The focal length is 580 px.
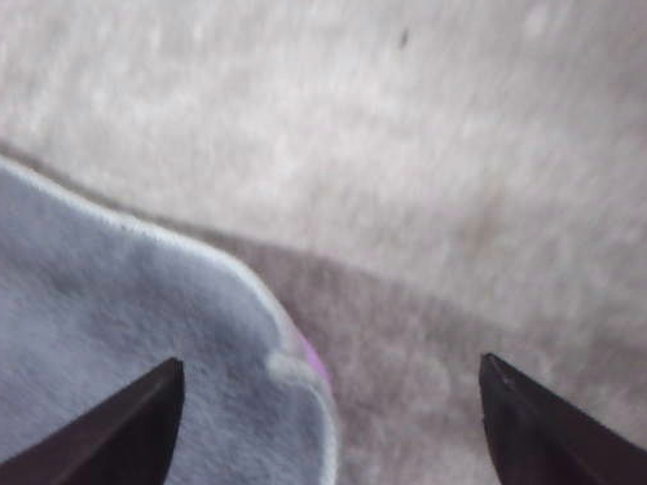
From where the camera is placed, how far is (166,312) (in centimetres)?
19.1

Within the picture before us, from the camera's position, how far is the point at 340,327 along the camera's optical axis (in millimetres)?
162

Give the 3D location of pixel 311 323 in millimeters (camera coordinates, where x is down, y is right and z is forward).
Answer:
(23, -3, 166)

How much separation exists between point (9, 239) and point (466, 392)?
0.190 m

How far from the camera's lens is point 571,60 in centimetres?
15.1

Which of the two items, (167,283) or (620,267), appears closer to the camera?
(620,267)

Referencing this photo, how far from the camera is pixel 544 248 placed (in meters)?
0.142

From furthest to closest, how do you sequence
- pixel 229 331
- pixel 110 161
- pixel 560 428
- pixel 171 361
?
pixel 110 161 > pixel 229 331 > pixel 171 361 > pixel 560 428

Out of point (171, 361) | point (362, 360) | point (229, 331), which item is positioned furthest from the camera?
point (229, 331)

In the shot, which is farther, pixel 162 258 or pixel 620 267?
pixel 162 258

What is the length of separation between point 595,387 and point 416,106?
0.087m

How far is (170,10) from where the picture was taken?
22.6 centimetres

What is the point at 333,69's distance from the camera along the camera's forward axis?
184 mm

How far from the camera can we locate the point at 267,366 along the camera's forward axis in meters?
0.169

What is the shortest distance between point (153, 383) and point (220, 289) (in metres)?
0.074

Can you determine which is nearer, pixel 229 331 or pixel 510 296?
pixel 510 296

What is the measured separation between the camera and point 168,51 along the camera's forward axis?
0.726 feet

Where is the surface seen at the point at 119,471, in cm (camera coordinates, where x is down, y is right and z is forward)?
(3.6, -3.2, 9.4)

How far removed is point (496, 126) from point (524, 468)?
89 mm

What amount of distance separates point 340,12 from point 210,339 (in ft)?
0.368

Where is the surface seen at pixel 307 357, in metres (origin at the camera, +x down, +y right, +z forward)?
(0.032, -0.004, 0.162)

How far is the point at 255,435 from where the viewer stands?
6.53 inches

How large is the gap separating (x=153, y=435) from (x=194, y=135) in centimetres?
12.3
